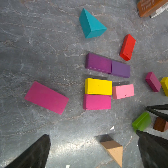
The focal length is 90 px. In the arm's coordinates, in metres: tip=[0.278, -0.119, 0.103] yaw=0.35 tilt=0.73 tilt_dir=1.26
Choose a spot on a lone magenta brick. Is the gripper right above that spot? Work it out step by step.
Lone magenta brick: pixel (47, 97)
Spot straight below the gripper: (69, 117)
Error right in the picture ~ -0.040 m
Error up in the picture ~ 0.036 m
Picture right, in the arm's axes = (cos(yaw), sin(yaw)) = (cos(0.35), sin(0.35)) = (0.939, 0.343)
Picture up, in the arm's axes = (-sin(yaw), cos(yaw)) = (-0.343, 0.939)
Move = error right * picture right + error up * picture up = -0.040 * (0.939, 0.343) + 0.036 * (-0.343, 0.939) = (-0.050, 0.020) m
New position = tip + move = (0.278, -0.119) + (-0.050, 0.020) = (0.228, -0.099) m
Length of the move = sqrt((-0.050)**2 + 0.020**2) = 0.054 m
Lined up (within 0.02 m)? 0.054 >= 0.02, so no
